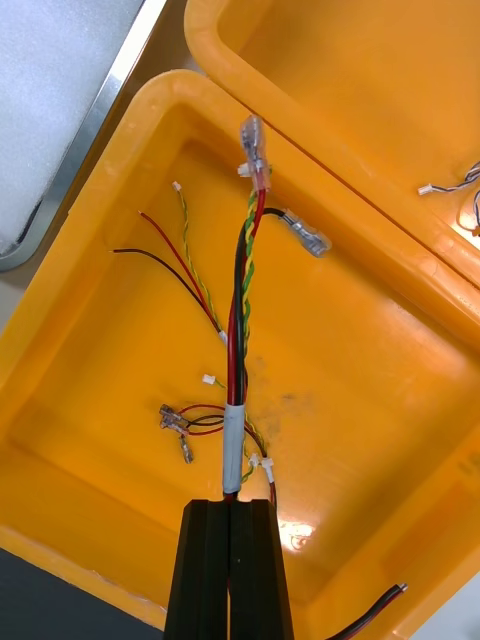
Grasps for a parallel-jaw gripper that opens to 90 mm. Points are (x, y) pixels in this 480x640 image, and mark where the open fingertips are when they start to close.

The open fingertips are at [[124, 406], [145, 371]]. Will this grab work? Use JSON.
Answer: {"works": false, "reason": "misses"}

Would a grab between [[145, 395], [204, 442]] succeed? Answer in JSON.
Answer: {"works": false, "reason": "blocked"}

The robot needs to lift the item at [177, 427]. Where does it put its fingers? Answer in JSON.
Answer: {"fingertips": [[165, 432], [190, 401]]}

